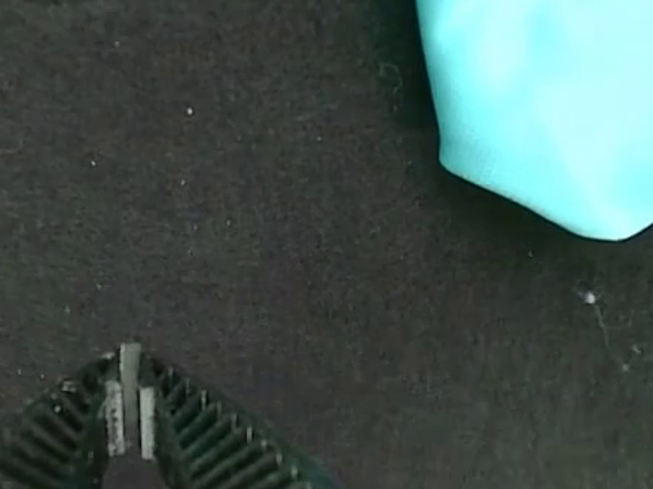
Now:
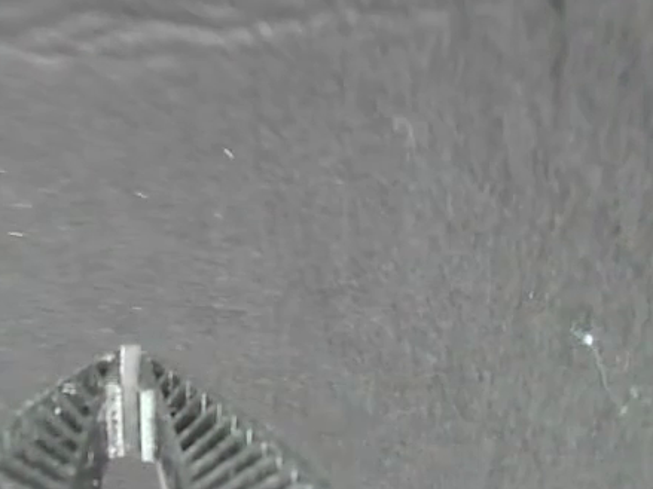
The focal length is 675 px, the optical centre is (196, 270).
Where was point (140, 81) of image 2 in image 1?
[81, 29]
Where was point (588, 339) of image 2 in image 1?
[590, 298]
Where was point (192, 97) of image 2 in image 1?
[144, 46]
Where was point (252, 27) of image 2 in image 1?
out of view
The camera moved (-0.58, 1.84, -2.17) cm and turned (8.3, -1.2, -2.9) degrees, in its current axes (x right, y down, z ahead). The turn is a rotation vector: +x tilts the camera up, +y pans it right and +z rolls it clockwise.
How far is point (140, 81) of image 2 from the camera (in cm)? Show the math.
Same point in image 1: (81, 29)
Lens distortion: small
Corrected for the turn = (81, 29) rotated by (-8.3, 1.2, 2.9) degrees = (109, 130)
Shift in y = 130 - 81 = 49 px
Pixels from centre = 130 - 270 = -140 px
Depth = (focal length · move down - pixels from centre · move ahead) / shift = (675 · 1.84 - (-140) · (-2.17)) / 49 = (1242 - 303.8) / 49 = 938.2 / 49 = 19.1 cm
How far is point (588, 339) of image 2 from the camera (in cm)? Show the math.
Same point in image 1: (590, 298)
Lens distortion: small
Corrected for the turn = (590, 298) rotated by (-8.3, 1.2, 2.9) degrees = (612, 419)
Shift in y = 419 - 339 = 80 px
Pixels from centre = 419 - 270 = 149 px
Depth = (focal length · move down - pixels from centre · move ahead) / shift = (675 · 1.84 - 149 · (-2.17)) / 80 = (1242 - (-323.33)) / 80 = 1565.33 / 80 = 19.6 cm
